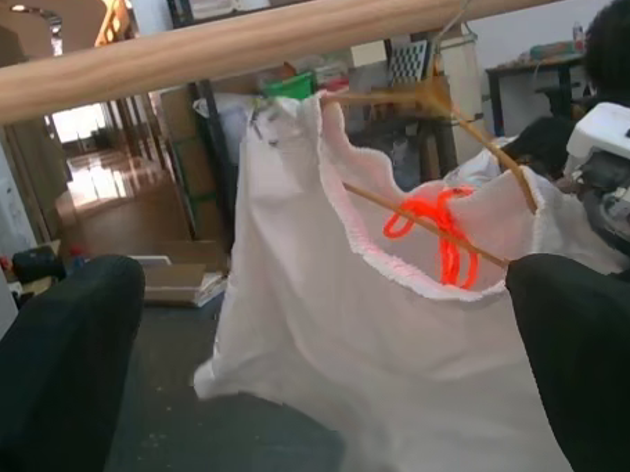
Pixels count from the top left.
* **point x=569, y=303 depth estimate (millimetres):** 85
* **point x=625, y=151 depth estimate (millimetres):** 257
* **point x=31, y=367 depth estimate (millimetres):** 64
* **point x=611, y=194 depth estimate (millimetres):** 265
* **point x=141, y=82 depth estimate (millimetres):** 217
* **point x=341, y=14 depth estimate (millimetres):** 222
